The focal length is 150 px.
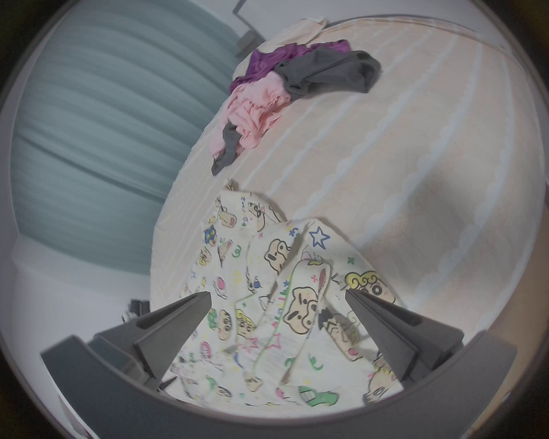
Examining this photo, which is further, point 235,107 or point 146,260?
point 146,260

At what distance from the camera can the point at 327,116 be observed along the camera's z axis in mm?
213

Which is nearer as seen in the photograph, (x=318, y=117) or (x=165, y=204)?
(x=318, y=117)

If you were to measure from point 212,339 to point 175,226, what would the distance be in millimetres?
552

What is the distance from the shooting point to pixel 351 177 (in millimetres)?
163

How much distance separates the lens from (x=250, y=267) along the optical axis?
20.9cm

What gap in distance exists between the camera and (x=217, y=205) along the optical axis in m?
0.351

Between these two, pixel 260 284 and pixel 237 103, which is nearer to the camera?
pixel 260 284

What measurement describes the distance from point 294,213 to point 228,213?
0.132m

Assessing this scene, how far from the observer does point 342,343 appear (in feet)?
0.340

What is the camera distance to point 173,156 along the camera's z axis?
1214 mm

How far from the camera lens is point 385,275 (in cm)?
11.4

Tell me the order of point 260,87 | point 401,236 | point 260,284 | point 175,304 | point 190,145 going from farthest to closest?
1. point 190,145
2. point 260,87
3. point 260,284
4. point 401,236
5. point 175,304

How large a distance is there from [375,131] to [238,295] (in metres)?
0.315

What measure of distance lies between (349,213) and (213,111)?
1.533 meters

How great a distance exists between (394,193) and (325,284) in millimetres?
118

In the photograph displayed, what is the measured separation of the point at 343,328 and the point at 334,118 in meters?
0.283

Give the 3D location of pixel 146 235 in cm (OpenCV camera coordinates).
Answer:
(-163.4, 20.1, 152.9)

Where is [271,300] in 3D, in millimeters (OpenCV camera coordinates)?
(-3, 109, 184)

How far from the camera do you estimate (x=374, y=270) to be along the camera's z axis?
0.385 ft

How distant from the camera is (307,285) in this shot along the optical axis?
0.142m

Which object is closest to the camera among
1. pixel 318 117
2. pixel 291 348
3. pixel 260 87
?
pixel 291 348

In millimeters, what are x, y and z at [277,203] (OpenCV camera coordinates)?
(6, -26, 231)
